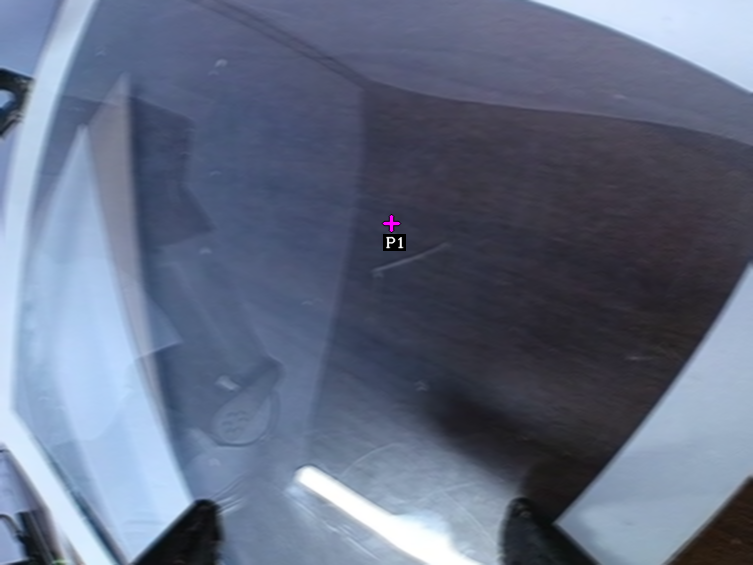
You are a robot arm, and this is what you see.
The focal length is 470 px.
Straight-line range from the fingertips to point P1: 2.8 inches.
